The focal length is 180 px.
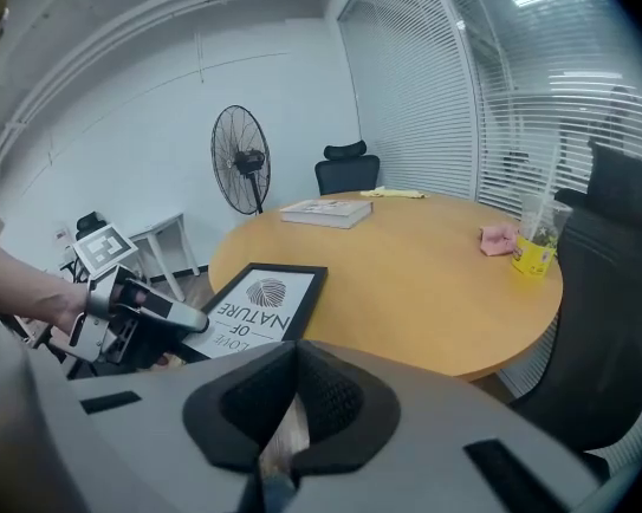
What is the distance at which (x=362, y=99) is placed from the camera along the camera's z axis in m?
1.235

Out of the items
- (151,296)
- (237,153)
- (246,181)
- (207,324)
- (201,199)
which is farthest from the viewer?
(201,199)

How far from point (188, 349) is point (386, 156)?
60.19 inches

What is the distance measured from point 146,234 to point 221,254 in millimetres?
1326

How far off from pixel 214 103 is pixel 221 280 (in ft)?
6.415

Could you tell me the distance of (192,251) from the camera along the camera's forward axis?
1753 millimetres

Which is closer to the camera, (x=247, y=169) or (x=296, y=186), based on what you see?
(x=247, y=169)

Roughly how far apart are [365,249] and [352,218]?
0.477ft

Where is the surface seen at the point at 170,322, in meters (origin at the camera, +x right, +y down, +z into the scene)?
(-0.168, 0.077, 0.155)

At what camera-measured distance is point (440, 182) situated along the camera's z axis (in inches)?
33.56

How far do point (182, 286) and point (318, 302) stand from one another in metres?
2.079

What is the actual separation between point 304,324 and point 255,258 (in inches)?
9.18

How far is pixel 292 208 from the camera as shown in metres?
0.597

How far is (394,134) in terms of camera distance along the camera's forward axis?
41.92 inches

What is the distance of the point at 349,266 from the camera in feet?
1.021

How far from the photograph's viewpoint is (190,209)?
5.164 ft

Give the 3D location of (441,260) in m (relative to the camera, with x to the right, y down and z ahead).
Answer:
(0.217, 0.008, 0.293)

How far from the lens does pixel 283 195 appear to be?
5.636 ft

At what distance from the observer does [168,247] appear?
163.6 centimetres

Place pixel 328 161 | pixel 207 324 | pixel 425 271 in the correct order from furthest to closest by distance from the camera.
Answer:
pixel 328 161 → pixel 425 271 → pixel 207 324

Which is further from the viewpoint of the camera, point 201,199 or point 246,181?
point 201,199

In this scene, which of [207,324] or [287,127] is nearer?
[207,324]

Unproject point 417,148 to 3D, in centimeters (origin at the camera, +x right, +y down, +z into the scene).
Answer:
(59.8, -64.0, 91.9)
